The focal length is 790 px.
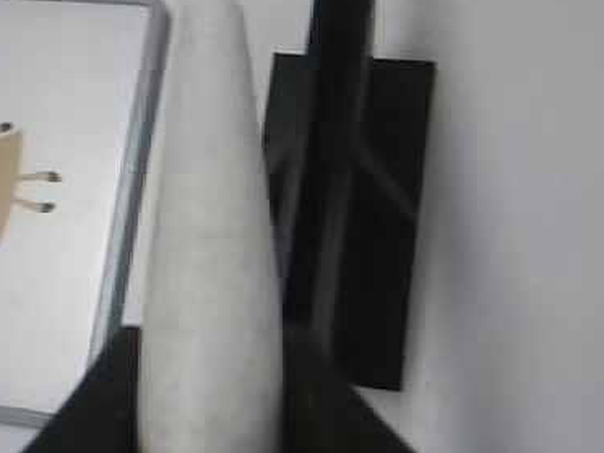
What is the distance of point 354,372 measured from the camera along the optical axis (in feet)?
1.19

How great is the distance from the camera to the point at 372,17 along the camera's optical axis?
0.934 feet

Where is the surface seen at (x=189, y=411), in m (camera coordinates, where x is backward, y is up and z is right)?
(-0.092, -0.022, -0.013)

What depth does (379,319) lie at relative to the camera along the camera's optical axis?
36.4cm

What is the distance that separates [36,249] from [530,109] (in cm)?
24.4

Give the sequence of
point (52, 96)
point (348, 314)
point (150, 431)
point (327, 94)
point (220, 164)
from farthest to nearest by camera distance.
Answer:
point (52, 96)
point (348, 314)
point (327, 94)
point (220, 164)
point (150, 431)

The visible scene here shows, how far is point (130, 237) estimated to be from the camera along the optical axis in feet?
1.26

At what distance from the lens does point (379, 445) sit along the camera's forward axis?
8.6cm

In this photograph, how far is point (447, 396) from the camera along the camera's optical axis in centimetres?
36.0

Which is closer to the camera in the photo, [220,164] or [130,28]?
[220,164]

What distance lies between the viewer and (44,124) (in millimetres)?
394

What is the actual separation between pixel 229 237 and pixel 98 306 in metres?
0.28

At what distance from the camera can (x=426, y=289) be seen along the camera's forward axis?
37.0 cm

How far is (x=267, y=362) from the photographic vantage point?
10.0cm

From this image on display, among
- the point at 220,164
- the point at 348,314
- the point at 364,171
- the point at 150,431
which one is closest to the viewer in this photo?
the point at 150,431

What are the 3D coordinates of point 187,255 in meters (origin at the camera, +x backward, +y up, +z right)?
(-0.106, -0.004, -0.015)

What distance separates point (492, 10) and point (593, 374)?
6.80 inches

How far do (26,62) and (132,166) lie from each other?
0.08 m

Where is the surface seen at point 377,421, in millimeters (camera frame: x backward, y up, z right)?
(-91, -22, 8)

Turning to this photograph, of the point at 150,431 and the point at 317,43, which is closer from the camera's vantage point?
the point at 150,431

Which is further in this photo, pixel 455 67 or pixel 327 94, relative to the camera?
pixel 455 67

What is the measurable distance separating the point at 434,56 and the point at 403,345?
0.14m
